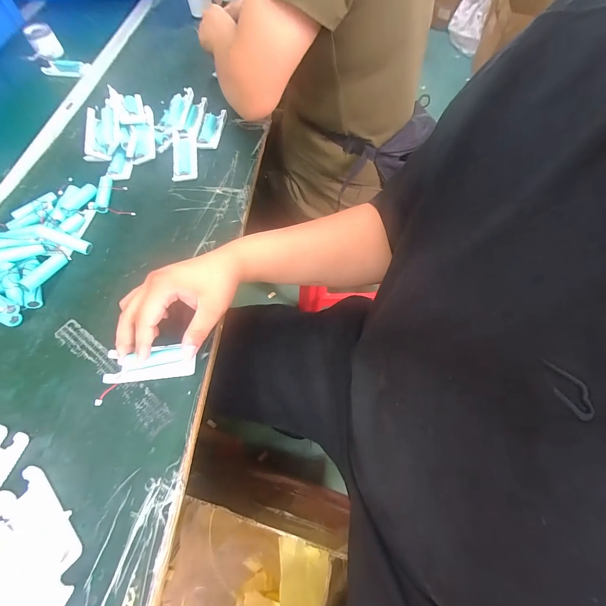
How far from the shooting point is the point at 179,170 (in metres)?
0.496

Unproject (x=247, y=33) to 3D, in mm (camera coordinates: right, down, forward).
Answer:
(-76, -368, 409)

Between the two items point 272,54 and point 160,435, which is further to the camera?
point 272,54

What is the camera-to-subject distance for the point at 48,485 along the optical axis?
1.004ft

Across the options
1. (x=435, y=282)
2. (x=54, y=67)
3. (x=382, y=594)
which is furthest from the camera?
(x=54, y=67)

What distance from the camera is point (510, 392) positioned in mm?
206

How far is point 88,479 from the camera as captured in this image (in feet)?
1.013

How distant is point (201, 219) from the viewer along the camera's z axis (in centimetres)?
46.4

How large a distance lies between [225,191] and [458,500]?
48.5 cm

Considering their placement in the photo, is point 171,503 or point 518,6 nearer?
point 171,503

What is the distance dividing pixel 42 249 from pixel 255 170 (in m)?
0.335

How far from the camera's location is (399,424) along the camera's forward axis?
295 millimetres

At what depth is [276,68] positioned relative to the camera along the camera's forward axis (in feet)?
1.424

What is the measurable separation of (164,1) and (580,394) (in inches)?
51.28

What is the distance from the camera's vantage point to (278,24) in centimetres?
38.7

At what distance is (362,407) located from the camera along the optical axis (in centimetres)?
35.4

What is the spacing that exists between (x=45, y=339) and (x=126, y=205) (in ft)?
0.753

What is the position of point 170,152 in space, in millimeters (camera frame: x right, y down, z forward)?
(-234, -264, 527)

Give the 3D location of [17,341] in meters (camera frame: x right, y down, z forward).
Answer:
(-0.376, 0.051, 0.395)

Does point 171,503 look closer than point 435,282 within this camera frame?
No

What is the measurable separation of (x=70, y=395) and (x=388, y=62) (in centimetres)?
64.5

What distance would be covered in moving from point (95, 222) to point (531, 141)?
1.801 feet

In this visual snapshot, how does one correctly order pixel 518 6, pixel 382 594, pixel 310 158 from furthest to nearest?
pixel 518 6, pixel 310 158, pixel 382 594
